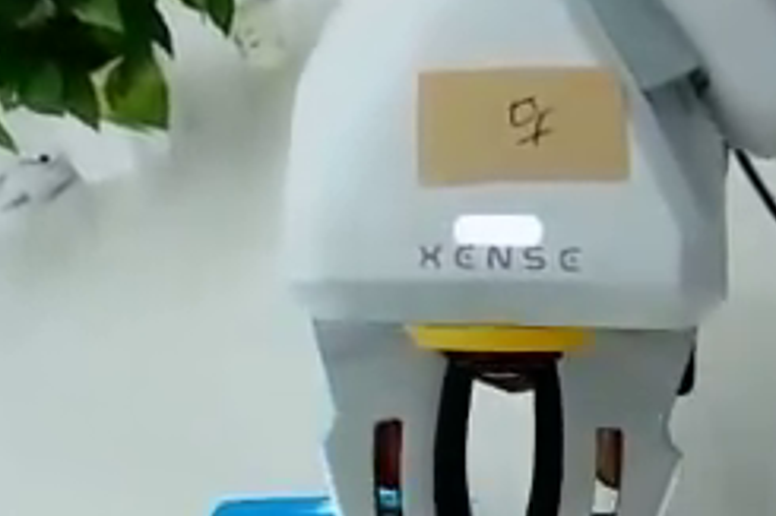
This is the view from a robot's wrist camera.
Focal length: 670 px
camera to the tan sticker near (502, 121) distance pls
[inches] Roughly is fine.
3 in
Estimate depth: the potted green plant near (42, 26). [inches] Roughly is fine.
16 in
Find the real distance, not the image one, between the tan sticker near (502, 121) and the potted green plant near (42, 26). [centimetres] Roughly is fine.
55 cm
